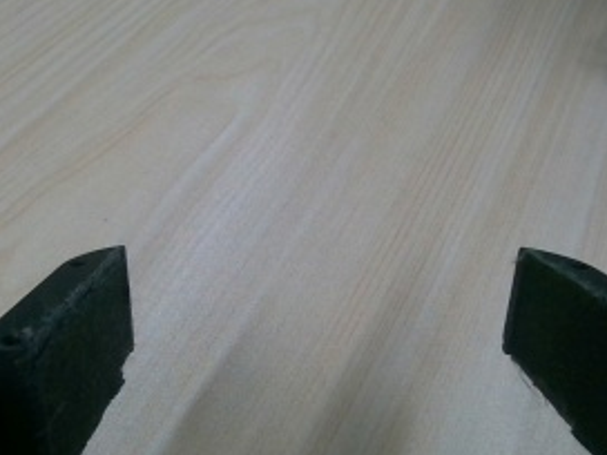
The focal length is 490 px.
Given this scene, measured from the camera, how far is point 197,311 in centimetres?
14.1

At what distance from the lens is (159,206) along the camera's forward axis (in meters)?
0.158

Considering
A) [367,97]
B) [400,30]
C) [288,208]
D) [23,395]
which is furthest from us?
[400,30]

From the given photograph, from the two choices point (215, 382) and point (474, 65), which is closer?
point (215, 382)

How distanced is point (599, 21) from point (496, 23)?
0.049m

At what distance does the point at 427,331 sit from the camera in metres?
0.144

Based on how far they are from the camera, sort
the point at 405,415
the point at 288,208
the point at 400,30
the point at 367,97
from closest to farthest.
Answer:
the point at 405,415
the point at 288,208
the point at 367,97
the point at 400,30

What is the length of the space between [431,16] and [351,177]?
100mm

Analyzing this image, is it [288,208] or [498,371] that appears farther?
[288,208]

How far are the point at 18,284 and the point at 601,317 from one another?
146mm

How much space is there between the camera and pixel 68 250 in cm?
14.7

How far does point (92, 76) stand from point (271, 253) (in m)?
0.104

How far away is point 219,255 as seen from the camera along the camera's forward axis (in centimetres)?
15.1

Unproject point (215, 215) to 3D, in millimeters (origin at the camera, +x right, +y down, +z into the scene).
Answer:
(-29, -4, 158)

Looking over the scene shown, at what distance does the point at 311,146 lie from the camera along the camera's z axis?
0.177 m

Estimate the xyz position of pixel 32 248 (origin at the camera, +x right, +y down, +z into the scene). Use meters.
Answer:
(-0.085, 0.007, 0.146)

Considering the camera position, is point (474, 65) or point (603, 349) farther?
point (474, 65)

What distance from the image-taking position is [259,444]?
12.3 cm

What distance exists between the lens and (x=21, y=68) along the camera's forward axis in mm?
186

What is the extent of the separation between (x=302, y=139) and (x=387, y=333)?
0.251 feet

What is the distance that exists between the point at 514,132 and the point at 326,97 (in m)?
0.072

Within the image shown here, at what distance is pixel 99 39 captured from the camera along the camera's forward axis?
0.648 ft

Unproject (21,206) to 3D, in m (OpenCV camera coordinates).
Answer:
(-0.093, -0.007, 0.154)
